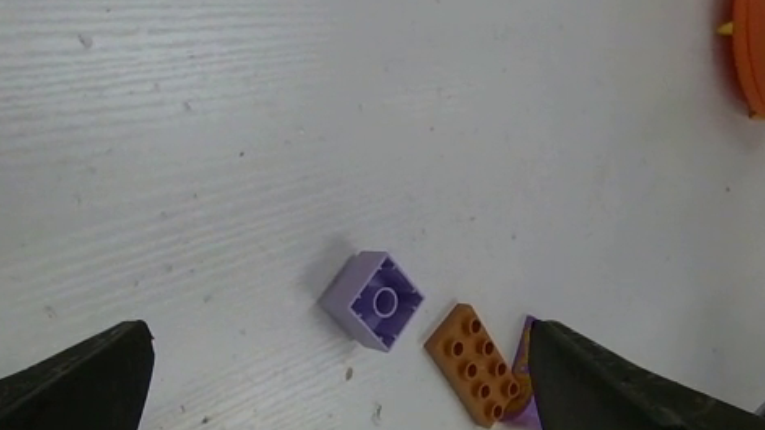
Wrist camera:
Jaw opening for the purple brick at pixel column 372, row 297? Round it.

Best guess: 4 centimeters.

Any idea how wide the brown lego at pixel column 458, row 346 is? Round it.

3 centimeters, roughly.

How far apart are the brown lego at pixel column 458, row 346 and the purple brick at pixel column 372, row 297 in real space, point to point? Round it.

Straight line: 7 centimeters.

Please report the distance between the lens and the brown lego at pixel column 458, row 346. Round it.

It's roughly 32 centimeters from the lens.

